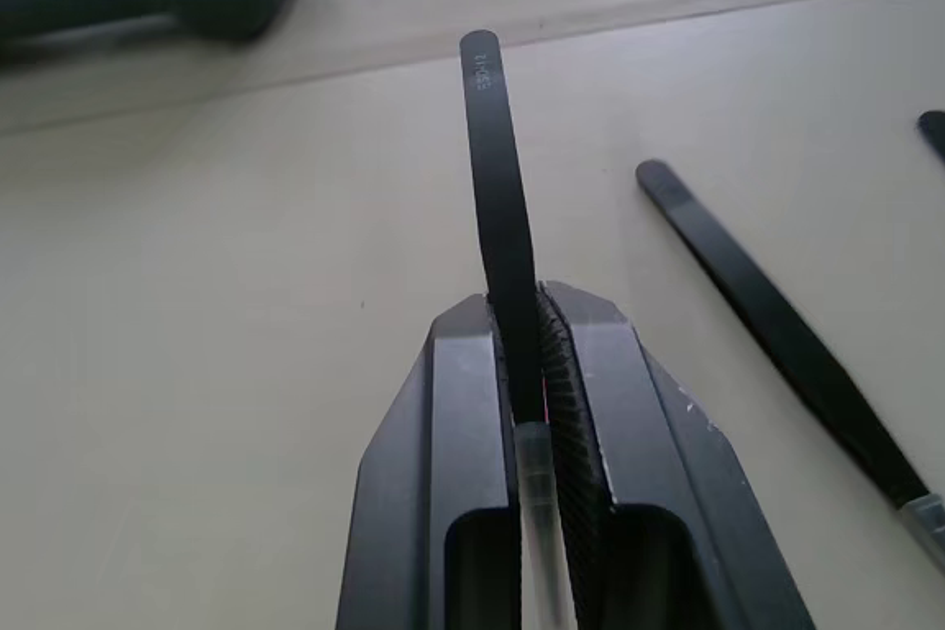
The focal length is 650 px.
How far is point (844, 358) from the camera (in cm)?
11.7
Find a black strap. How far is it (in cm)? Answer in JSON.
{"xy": [814, 374], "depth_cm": 11.6}
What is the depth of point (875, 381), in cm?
11.3
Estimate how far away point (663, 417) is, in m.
0.066
